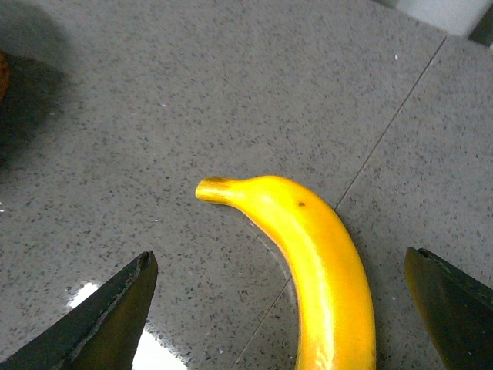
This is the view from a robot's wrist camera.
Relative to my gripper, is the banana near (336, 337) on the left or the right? right
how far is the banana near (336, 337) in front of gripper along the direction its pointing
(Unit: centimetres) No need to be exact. 1
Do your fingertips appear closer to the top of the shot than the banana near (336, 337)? yes
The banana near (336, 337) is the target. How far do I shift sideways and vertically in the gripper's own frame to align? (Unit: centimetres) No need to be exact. right 3, down 6
